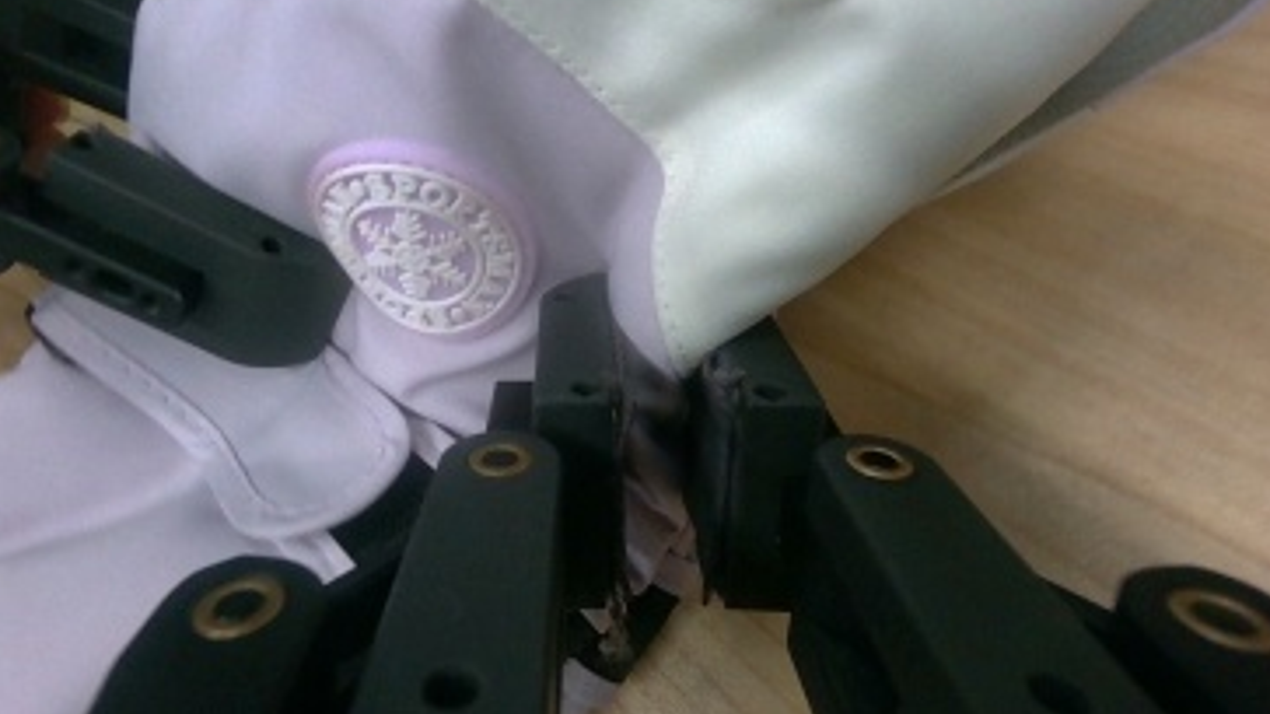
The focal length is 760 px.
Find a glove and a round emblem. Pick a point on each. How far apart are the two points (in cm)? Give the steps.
Glove: at (645, 85), depth ≈ 7.6 cm
Round emblem: at (418, 236), depth ≈ 8.5 cm
Offset in the image plane ≈ 2.8 cm
Depth offset = 8.5 − 7.6 = 0.9 cm
Total distance = √(offset in the image plane² + depth offset²) = √(2.8² + 0.9²) = 2.9 cm
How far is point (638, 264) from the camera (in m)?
0.086
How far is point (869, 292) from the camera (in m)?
0.139
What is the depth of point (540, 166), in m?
0.082
